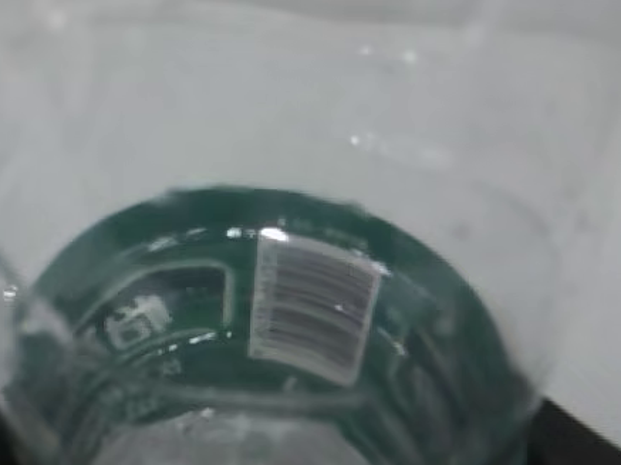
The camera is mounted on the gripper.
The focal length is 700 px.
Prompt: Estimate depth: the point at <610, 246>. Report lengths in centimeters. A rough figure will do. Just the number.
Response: 23

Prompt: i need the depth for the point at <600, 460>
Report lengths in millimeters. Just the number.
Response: 83

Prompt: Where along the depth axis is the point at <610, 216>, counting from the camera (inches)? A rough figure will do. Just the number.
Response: 10

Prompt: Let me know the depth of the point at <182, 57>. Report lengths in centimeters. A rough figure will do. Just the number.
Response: 33

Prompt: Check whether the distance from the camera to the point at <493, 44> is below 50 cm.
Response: Yes.

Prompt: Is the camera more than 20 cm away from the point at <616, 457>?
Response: No.

